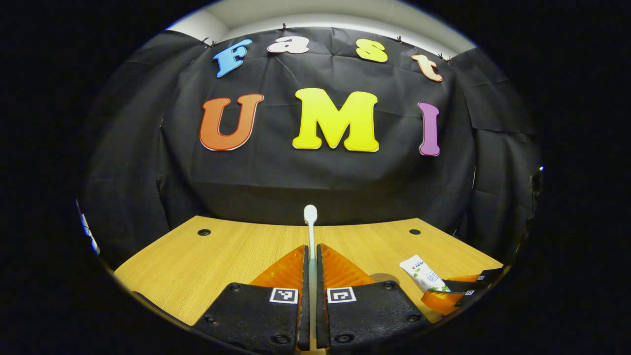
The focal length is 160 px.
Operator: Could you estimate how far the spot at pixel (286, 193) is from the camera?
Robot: 576 millimetres.
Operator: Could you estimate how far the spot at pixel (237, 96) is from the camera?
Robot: 539 millimetres.
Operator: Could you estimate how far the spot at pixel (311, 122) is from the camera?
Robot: 566 millimetres.
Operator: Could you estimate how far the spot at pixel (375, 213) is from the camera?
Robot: 618 millimetres.
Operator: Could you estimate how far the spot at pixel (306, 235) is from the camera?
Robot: 501 millimetres.
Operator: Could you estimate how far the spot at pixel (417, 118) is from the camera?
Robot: 552 millimetres.
